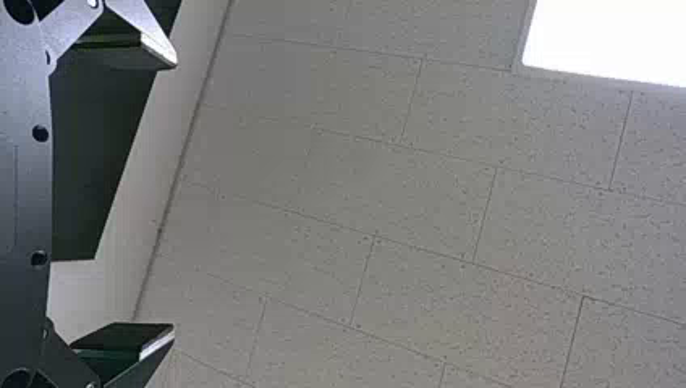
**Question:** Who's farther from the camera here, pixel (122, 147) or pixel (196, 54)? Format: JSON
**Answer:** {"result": "pixel (196, 54)"}

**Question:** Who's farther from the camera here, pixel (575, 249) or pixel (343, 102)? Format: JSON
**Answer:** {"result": "pixel (343, 102)"}

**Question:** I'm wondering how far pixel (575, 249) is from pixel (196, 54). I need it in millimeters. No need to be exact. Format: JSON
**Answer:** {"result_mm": 1379}

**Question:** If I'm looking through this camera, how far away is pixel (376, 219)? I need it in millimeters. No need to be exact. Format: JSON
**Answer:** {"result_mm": 1110}

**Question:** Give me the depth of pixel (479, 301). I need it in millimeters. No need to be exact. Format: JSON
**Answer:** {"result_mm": 1006}

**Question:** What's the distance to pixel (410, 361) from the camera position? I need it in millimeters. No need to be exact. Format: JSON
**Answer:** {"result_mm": 1034}

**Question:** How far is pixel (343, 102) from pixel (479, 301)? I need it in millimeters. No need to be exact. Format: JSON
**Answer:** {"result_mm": 757}

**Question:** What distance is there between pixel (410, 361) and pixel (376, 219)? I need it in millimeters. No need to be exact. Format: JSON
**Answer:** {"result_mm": 437}

